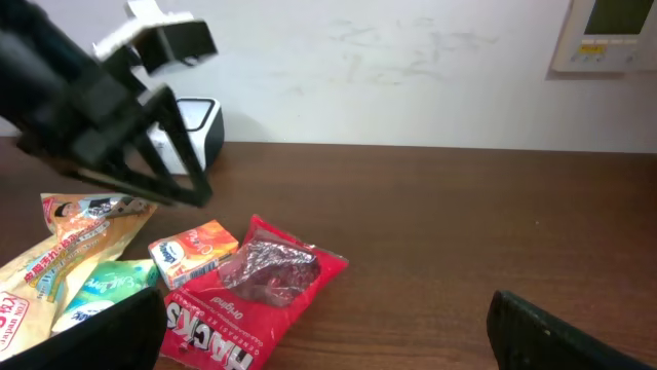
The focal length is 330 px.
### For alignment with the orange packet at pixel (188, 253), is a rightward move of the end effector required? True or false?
false

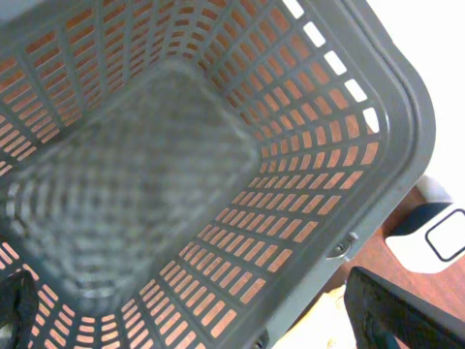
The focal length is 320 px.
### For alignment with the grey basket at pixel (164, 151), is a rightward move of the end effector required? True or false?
false

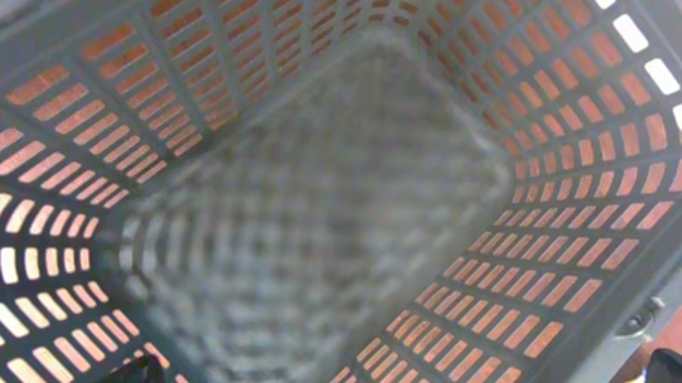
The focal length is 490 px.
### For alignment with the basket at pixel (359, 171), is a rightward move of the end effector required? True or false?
false

